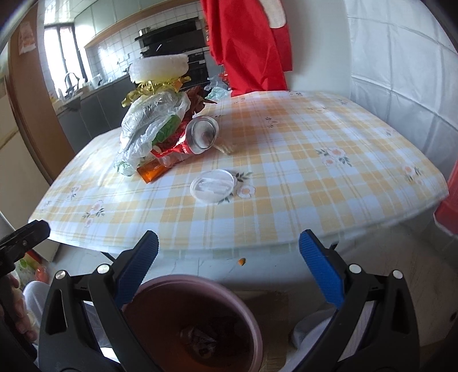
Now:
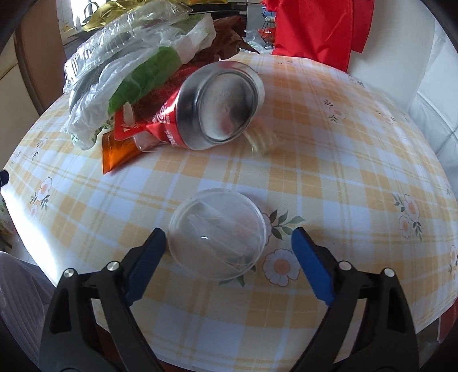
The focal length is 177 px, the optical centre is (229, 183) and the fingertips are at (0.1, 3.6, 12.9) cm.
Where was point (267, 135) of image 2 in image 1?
[228, 146]
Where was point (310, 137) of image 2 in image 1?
[254, 140]
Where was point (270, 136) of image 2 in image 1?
[229, 146]
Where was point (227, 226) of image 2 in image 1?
[216, 182]
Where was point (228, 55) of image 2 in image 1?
[199, 109]
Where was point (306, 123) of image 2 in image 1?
[252, 134]
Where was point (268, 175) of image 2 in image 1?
[232, 161]
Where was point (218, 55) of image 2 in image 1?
[194, 111]
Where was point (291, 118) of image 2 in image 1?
[243, 134]
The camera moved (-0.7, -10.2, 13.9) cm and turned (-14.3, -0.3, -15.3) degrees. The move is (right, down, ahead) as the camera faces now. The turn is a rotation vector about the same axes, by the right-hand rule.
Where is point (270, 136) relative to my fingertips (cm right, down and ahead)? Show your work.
Match in image 1: (229, 146)
Lens distortion: small
Corrected for the turn = (229, 146) rotated by (14.3, 0.3, 15.3) degrees = (247, 98)
Shift in y = 98 - 136 = -38 px
Pixels from centre = 98 - 183 = -85 px
Depth = (focal length * move down - pixels from centre * move ahead) / shift = (177 * (-10.2) - (-85) * 13.9) / (-38) = (-1805.4 - (-1181.5)) / (-38) = -623.9 / (-38) = 16.4 cm
Right of the camera ≈ 4.0 cm
Down from the camera ≈ -4.5 cm
Offset = (right, down, depth) - fingertips = (4.0, -4.5, 16.4) - (0.1, 3.6, 12.9) = (3.9, -8.1, 3.5) cm
If I closed now, would that point be between the fingertips? no
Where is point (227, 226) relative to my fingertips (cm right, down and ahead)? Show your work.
Match in image 1: (216, 182)
Lens distortion: small
Corrected for the turn = (216, 182) rotated by (14.3, 0.3, 15.3) degrees = (223, 134)
Shift in y = 134 - 226 = -92 px
Pixels from centre = 134 - 183 = -49 px
Depth = (focal length * move down - pixels from centre * move ahead) / shift = (177 * (-10.2) - (-49) * 13.9) / (-92) = (-1805.4 - (-681.1)) / (-92) = -1124.3 / (-92) = 12.2 cm
Right of the camera = (x - centre x) * depth / focal length = (227 - 229) * 12.2 / 177 = -0.1 cm
Down from the camera = (y - centre y) * depth / focal length = (226 - 183) * 12.2 / 177 = 3.0 cm
Offset = (right, down, depth) - fingertips = (-0.1, 3.0, 12.2) - (0.1, 3.6, 12.9) = (-0.2, -0.6, -0.7) cm
If I closed now, would that point be between the fingertips? yes
